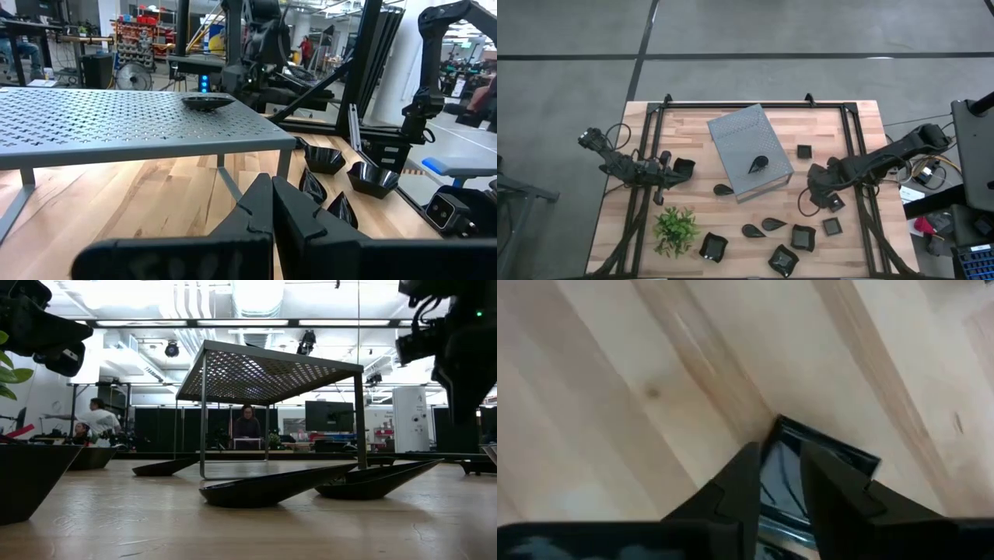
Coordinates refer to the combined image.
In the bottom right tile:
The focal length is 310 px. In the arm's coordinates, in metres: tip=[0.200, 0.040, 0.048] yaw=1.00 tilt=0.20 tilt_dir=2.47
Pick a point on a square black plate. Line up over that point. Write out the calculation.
Square black plate: pixel (783, 474)
Going straight down, the gripper lands at: (775, 424)
Gap right in the picture ~ 0.005 m
Gap up in the picture ~ -0.028 m
Picture right, in the arm's axes = (cos(yaw), sin(yaw)) = (cos(1.00), sin(1.00)) = (0.540, 0.841)
Picture up, in the arm's axes = (-sin(yaw), cos(yaw)) = (-0.841, 0.540)
Move = gap right * picture right + gap up * picture up = 0.005 * (0.540, 0.841) + (-0.028) * (-0.841, 0.540) = (0.026, -0.011) m
Goal = tip + move = (0.200, 0.040) + (0.026, -0.011) = (0.226, 0.029) m
Length of the move = sqrt(0.026**2 + (-0.011)**2) = 0.028 m
Lined up already (within 0.02 m)? 0.028 >= 0.02, so no
